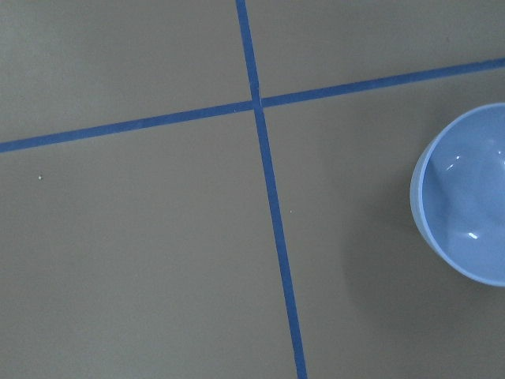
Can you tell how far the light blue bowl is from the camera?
about 37 cm
